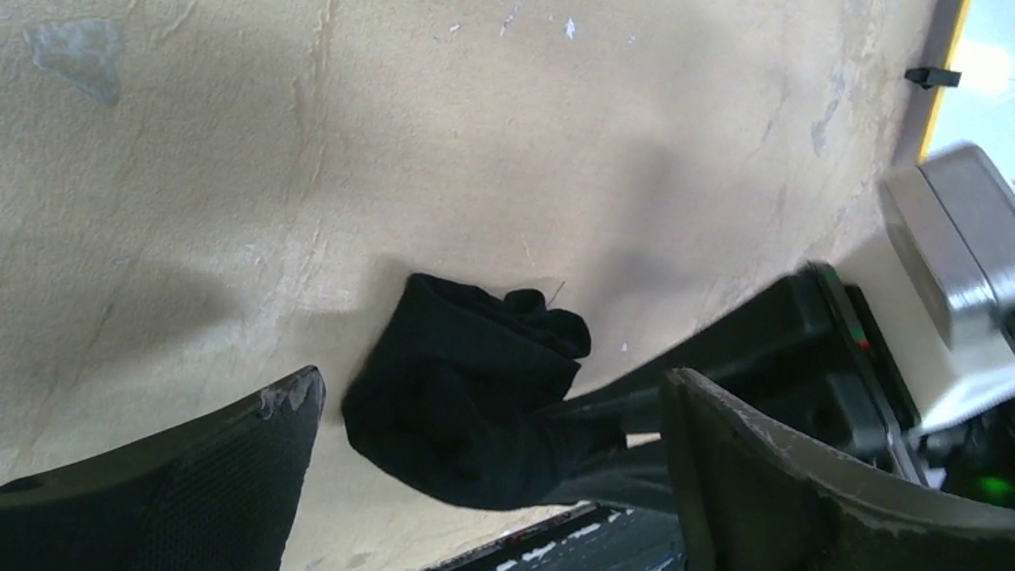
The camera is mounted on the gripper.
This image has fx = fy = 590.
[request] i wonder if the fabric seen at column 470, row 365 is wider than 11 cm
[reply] no
